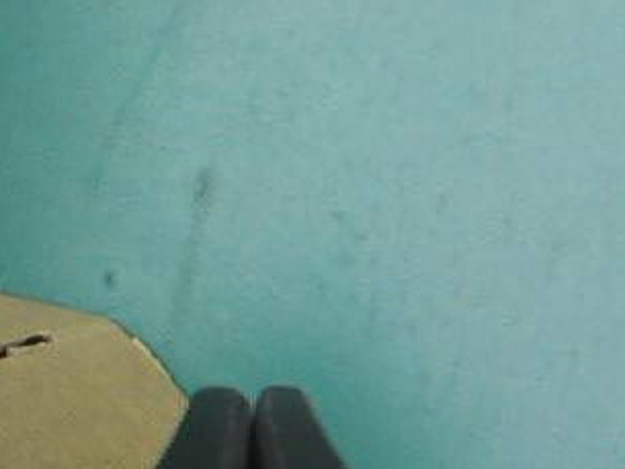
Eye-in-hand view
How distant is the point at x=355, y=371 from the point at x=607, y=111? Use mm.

100 millimetres.

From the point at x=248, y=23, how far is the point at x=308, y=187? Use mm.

51 millimetres.

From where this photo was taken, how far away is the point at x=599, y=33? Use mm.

289 millimetres.

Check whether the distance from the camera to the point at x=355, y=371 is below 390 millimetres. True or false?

True.

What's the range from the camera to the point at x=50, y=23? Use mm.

289 millimetres.

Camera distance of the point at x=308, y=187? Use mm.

284 millimetres.

